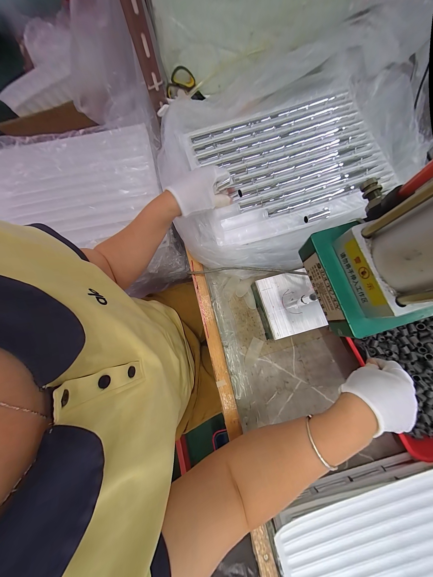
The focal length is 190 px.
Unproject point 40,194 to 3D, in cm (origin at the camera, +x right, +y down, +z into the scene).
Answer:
(-41.8, -22.4, 44.4)

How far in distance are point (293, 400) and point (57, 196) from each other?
2.313ft

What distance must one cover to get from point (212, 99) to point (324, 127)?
0.884ft

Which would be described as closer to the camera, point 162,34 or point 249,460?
point 249,460

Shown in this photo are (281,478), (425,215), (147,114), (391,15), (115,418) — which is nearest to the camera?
(425,215)

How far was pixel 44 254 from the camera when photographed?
18.8 centimetres

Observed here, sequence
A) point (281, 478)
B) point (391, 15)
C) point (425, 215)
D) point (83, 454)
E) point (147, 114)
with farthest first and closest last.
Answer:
point (147, 114) → point (391, 15) → point (281, 478) → point (83, 454) → point (425, 215)

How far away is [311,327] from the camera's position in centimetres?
35.7

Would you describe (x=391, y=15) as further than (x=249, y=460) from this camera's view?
Yes

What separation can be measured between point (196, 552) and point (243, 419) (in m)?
0.199

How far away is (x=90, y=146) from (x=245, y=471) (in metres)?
0.732

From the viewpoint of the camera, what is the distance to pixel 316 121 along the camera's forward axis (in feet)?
1.430

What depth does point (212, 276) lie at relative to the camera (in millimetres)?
434

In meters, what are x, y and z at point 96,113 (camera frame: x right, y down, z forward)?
(-0.312, -0.452, 0.483)

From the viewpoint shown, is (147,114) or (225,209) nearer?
(225,209)

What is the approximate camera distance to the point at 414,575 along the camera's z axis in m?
0.261

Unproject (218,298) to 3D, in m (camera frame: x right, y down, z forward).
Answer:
(0.005, 0.022, 0.422)

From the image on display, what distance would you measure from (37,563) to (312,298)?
348 mm

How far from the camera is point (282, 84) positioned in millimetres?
422

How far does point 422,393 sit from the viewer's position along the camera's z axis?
325mm

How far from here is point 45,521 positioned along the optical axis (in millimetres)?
114

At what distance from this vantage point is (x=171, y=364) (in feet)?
1.069

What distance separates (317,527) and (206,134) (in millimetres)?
747
